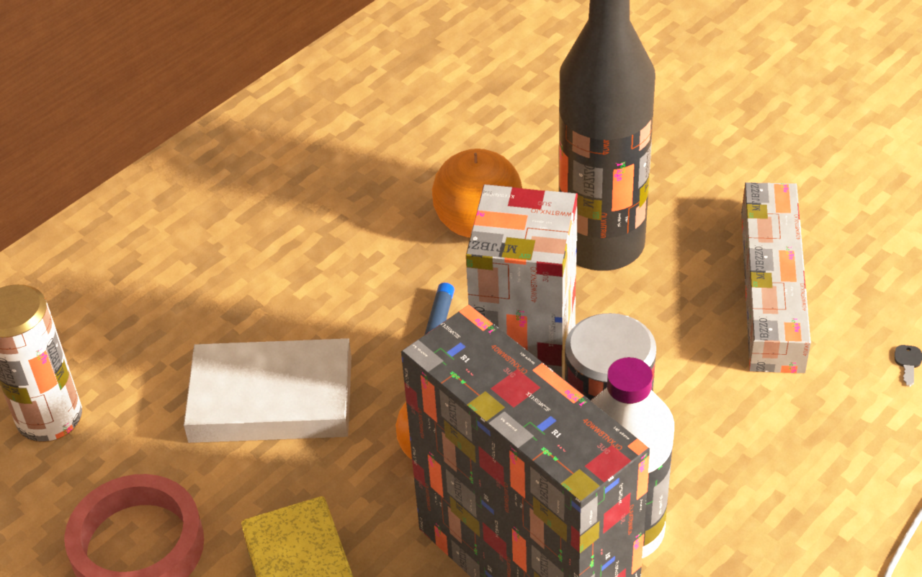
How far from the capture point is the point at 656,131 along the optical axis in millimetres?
1504

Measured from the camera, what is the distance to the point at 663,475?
3.693 feet

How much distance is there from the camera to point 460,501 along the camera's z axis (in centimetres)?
111.7

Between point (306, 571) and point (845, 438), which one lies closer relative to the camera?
point (306, 571)

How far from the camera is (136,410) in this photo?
1299mm

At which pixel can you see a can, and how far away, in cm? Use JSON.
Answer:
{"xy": [34, 367], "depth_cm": 121.5}

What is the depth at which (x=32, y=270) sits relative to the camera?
1413mm

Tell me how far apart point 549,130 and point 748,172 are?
18.9 cm

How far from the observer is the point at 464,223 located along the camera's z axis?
137.8cm

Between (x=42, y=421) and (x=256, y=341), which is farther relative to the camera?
(x=256, y=341)

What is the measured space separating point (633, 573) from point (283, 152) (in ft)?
1.95

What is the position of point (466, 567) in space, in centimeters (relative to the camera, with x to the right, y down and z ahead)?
(0.4, 20.3, 117.5)

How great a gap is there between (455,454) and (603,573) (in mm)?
125

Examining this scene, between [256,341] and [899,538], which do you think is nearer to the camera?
[899,538]

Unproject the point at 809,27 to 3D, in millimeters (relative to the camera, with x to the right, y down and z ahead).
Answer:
(346, -259, 1600)

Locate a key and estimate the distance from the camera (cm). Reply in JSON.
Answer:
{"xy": [908, 361], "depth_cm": 129.8}

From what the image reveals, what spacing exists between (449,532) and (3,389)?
0.37 m

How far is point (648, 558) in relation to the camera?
1.18m

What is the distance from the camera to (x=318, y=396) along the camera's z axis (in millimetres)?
1271
